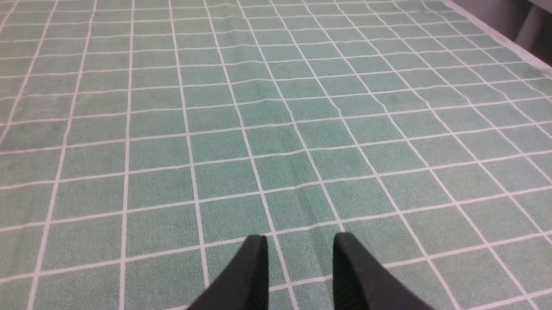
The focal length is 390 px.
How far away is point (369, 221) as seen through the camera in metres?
0.281

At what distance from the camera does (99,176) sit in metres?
0.296

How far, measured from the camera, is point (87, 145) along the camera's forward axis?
0.321 m

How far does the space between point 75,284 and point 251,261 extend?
0.600 ft

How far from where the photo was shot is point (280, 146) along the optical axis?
1.108ft

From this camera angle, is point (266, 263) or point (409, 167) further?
point (409, 167)

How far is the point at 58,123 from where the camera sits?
33.9 centimetres

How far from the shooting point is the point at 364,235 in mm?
272

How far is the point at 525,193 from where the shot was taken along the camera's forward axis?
316 millimetres

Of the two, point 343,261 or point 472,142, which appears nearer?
point 343,261

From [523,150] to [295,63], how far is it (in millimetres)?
247

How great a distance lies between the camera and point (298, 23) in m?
0.528

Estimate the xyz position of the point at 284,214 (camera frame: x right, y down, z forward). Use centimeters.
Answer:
(0.0, 3.8, 28.1)

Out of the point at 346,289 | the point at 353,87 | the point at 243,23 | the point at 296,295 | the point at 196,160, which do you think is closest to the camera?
the point at 346,289

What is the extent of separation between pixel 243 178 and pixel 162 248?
82 mm

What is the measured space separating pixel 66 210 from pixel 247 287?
23.4 centimetres

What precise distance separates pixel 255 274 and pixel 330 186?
21.8cm

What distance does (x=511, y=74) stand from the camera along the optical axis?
0.466 metres

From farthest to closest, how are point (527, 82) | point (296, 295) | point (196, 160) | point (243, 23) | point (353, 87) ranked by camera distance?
1. point (243, 23)
2. point (527, 82)
3. point (353, 87)
4. point (196, 160)
5. point (296, 295)

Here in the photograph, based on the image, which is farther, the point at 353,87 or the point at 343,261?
the point at 353,87

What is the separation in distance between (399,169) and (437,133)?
0.072m

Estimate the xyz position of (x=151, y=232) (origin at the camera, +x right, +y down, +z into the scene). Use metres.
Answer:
(-0.089, 0.047, 0.262)

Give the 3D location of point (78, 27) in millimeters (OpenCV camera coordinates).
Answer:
(-249, -163, 474)
